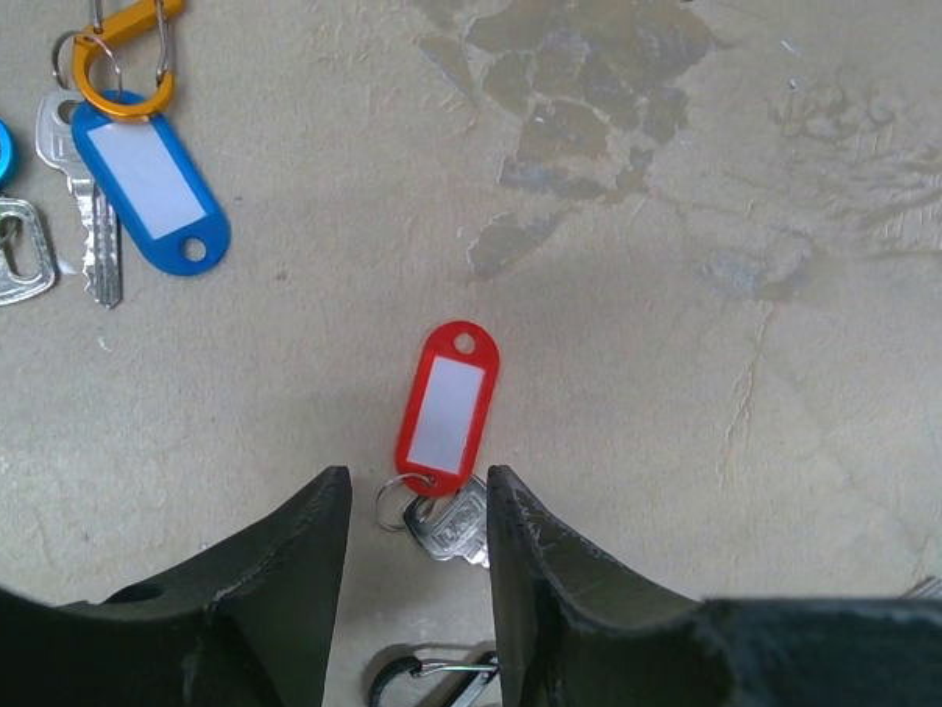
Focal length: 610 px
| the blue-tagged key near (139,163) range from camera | 0.149m |
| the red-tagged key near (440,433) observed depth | 0.167m |
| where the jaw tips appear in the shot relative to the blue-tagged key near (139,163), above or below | below |
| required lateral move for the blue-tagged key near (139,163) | left |
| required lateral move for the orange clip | left |
